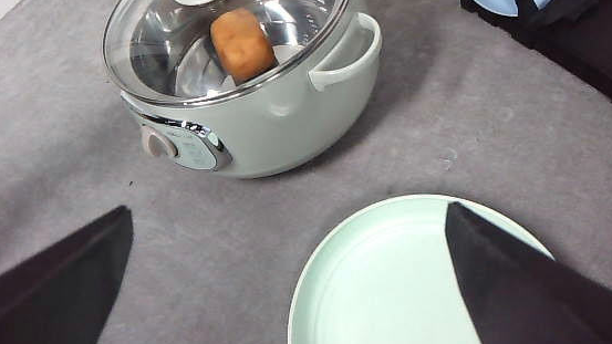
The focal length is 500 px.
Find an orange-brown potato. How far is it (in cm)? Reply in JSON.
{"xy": [242, 43], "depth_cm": 47.6}
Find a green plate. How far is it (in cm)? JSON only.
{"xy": [424, 295], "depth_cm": 37.3}
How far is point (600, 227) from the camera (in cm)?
37.3
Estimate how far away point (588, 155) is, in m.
0.408
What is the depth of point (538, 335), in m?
0.087
